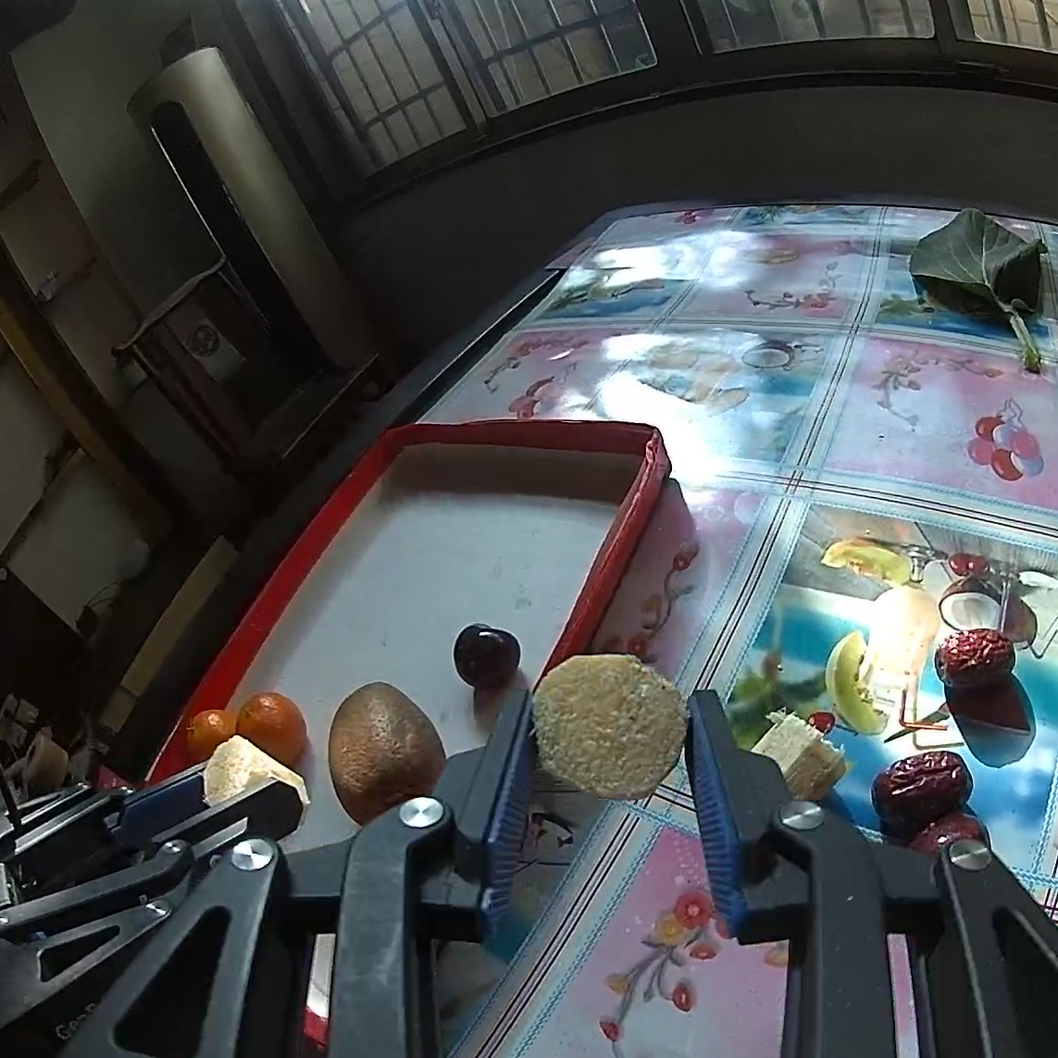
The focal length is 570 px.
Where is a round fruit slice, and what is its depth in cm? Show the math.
Position in the image: (612, 727)
Endpoints: (609, 654), (609, 799)
Apparent span = 799 - 654 = 145 px
Physical span ≈ 3.0 cm
Distance = focal length · physical span / apparent span = 570 · 3.0 / 145 = 11.8 cm
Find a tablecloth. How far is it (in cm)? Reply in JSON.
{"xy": [939, 438], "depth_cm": 23.9}
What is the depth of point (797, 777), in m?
0.148
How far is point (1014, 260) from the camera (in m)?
0.272
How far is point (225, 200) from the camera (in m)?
1.182
